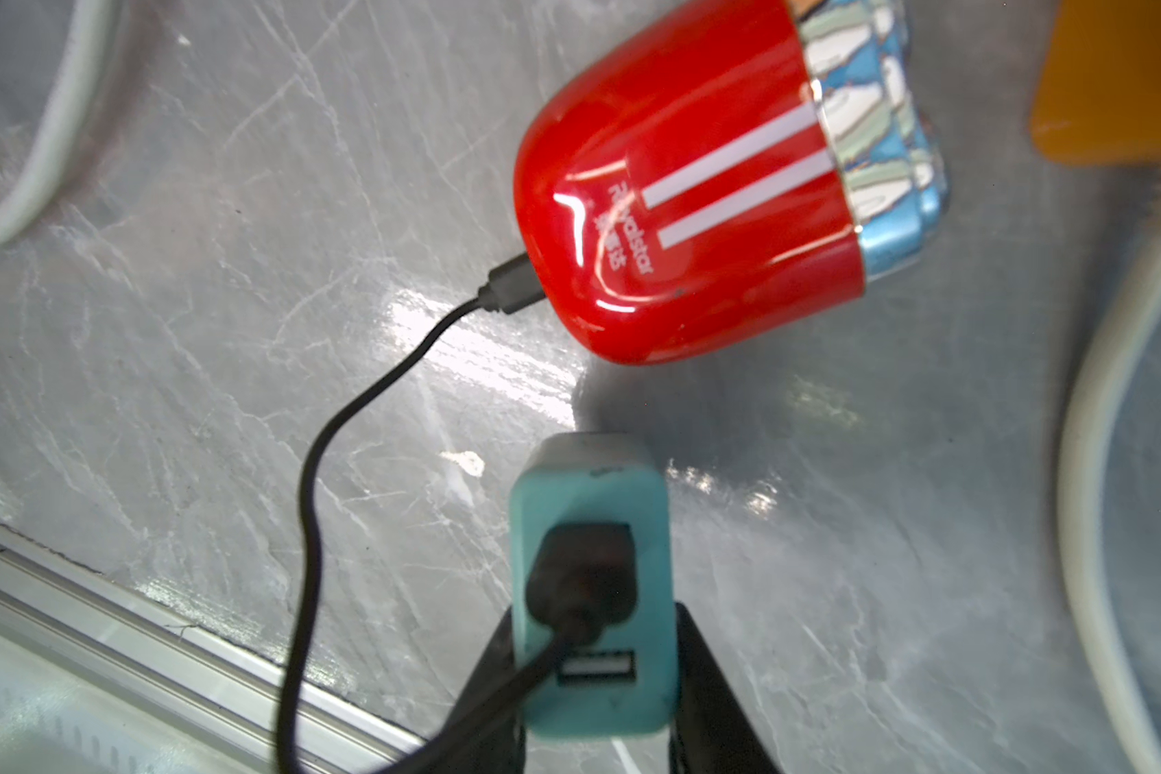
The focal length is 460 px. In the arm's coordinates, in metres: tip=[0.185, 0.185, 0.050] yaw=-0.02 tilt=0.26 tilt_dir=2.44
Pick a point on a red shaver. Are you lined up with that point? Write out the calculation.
Red shaver: pixel (686, 175)
Going straight down, the gripper lands at: (599, 628)
Gap right in the image ≈ 0.011 m
Gap up in the image ≈ 0.081 m
Image right, in the arm's axes = (cos(yaw), sin(yaw)) = (cos(-0.02), sin(-0.02)) = (1.000, -0.020)
Image up, in the arm's axes = (-sin(yaw), cos(yaw)) = (0.020, 1.000)
Move = gap right * image right + gap up * image up = 0.011 * (1.000, -0.020) + 0.081 * (0.020, 1.000) = (0.013, 0.081) m
New position = tip + move = (0.185, 0.185) + (0.013, 0.081) = (0.198, 0.266) m
Length of the move = sqrt(0.013^2 + 0.081^2) = 0.082 m
Lined up (within 0.02 m)? 0.082 >= 0.02, so no
